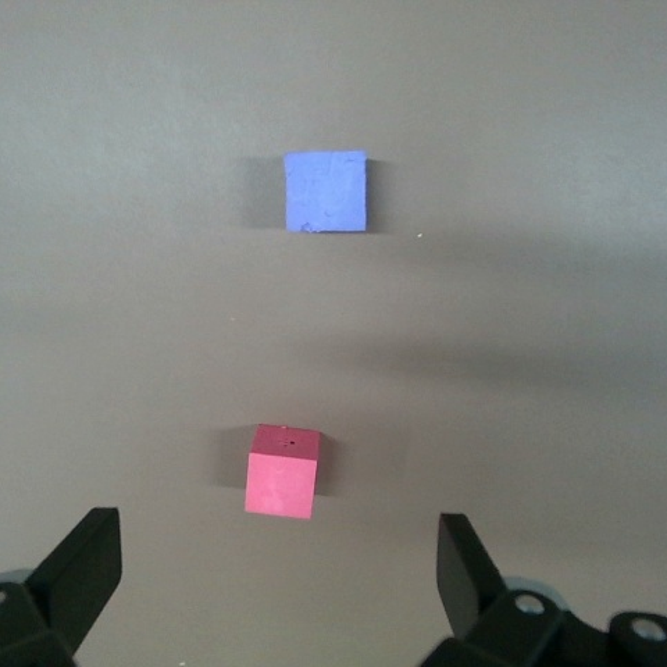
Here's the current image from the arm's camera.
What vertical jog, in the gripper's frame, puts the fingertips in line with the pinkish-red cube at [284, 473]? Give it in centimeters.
down 8.1
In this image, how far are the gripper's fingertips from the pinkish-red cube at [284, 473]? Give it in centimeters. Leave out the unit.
31.2
